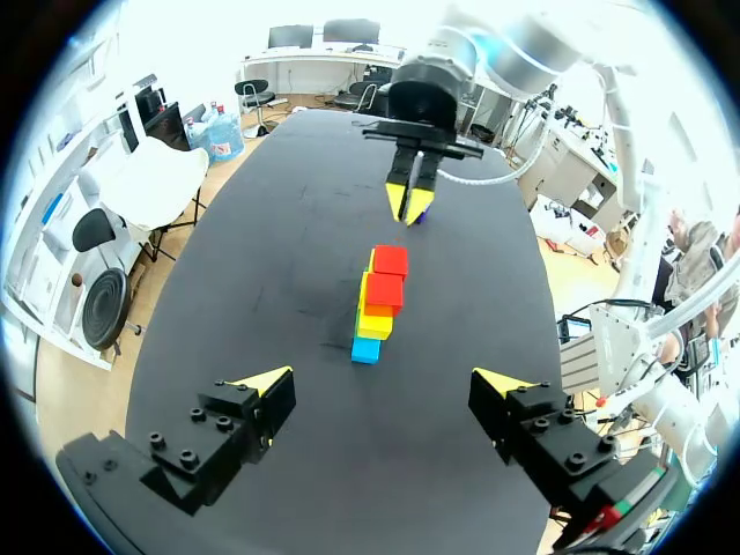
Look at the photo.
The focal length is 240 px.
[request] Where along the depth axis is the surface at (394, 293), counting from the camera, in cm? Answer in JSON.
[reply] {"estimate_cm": 21.3}
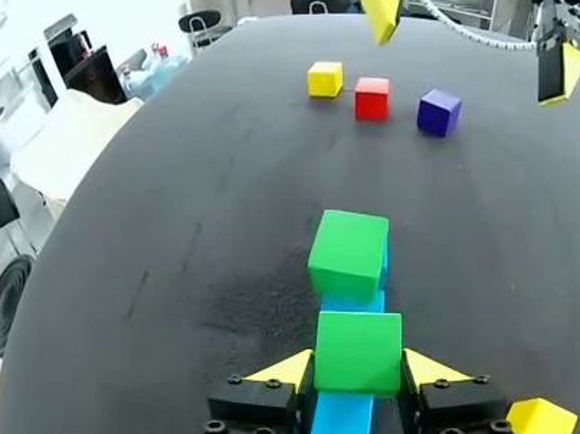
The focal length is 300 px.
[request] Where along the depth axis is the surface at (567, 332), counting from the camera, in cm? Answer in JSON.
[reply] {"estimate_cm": 12.1}
